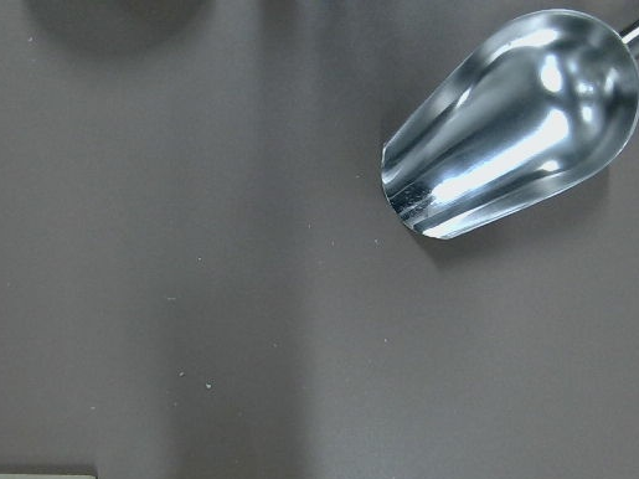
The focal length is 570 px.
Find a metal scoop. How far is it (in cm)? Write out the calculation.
Pixel: (537, 111)
Edges: (483, 42), (606, 165)
Span in the image = √((606 − 483)² + (165 − 42)²) = 174 px
Physical span ≈ 9.8 cm
Distance = focal length × physical span ÷ span in the image = 570 × 9.8 ÷ 174 = 32.1 cm
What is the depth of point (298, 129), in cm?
37.0
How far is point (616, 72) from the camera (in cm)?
31.3
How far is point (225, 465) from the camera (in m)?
0.375
